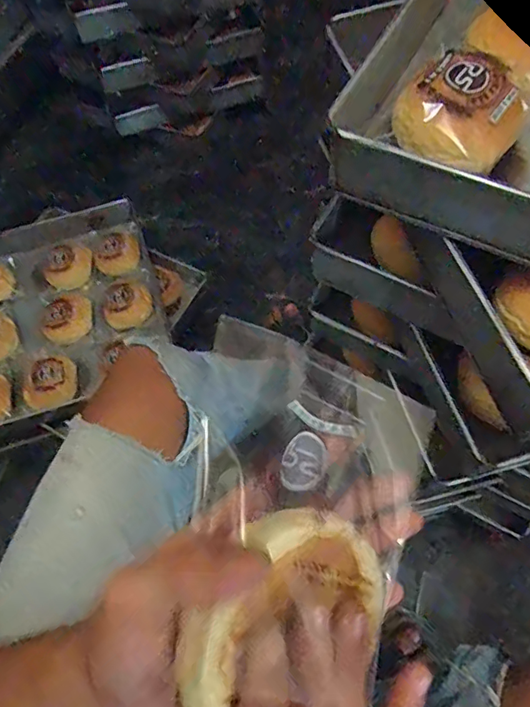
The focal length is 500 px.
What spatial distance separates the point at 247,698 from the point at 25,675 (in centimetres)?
11.8

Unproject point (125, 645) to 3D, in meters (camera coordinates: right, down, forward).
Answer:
(-0.054, 0.113, 0.194)

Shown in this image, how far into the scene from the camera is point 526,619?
0.860 metres

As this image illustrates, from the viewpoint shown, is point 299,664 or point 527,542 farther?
point 527,542

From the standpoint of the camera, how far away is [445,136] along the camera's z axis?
340 millimetres

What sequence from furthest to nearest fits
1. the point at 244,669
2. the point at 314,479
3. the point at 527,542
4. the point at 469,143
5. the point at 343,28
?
1. the point at 527,542
2. the point at 343,28
3. the point at 469,143
4. the point at 314,479
5. the point at 244,669

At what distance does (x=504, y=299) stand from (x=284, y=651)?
0.936ft

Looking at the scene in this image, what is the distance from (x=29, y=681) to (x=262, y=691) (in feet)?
0.398

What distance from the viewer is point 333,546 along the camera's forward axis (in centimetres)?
21.6

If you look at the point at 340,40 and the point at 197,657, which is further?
the point at 340,40

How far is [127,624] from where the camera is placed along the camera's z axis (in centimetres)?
19.1

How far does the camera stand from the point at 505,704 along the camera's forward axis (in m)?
0.419

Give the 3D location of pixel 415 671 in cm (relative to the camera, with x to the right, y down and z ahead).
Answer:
(6.5, 13.8, 21.7)

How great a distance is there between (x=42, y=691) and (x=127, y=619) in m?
0.083

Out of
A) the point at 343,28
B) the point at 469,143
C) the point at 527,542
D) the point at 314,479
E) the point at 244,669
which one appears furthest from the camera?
the point at 527,542

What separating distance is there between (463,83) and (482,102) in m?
0.019

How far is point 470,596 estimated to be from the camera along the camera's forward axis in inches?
34.69

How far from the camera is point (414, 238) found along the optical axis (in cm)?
46.6

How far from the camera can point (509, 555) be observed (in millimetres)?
880

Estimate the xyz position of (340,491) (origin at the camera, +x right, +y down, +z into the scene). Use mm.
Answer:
(42, 76, 275)

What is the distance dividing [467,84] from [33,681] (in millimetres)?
431

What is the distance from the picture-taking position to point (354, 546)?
22.1 centimetres

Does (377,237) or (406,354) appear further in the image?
(406,354)
